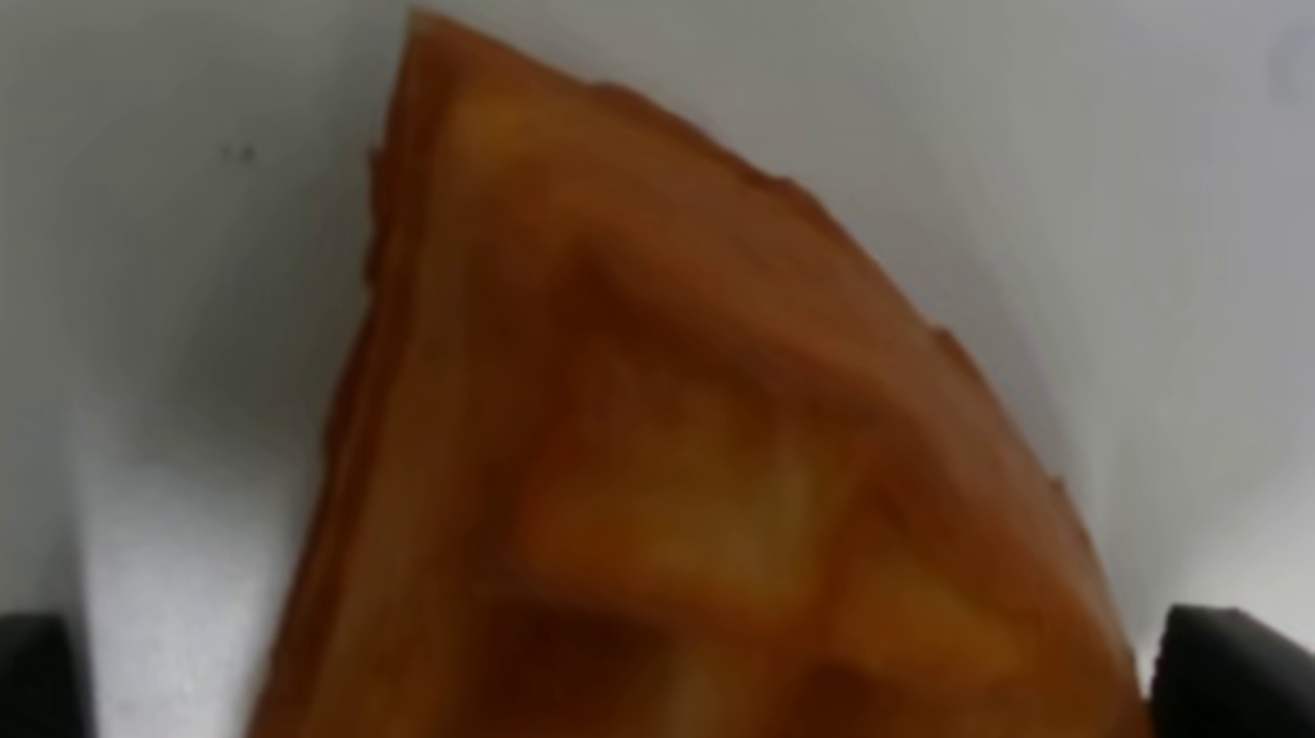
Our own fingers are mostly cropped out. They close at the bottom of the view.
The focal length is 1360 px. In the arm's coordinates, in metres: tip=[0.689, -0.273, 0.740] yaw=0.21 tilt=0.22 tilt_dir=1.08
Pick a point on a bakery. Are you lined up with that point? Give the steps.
Bakery: pixel (702, 573)
Going straight down, the gripper lands at: (636, 725)
Offset right in the picture ≈ 0.000 m
Offset up in the picture ≈ 0.021 m
Picture right, in the arm's axes = (cos(yaw), sin(yaw)) = (cos(0.21), sin(0.21)) = (0.978, 0.208)
Picture up, in the arm's axes = (-sin(yaw), cos(yaw)) = (-0.208, 0.978)
Move = offset right · picture right + offset up · picture up = 0.000 · (0.978, 0.208) + 0.021 · (-0.208, 0.978) = (-0.004, 0.021) m
Target = tip + move = (0.689, -0.273) + (-0.004, 0.021) = (0.685, -0.252) m
Distance to move = √((-0.004)² + 0.021²) = 0.021 m
Lined up (within 0.02 m)? 0.021 ≥ 0.02, so no
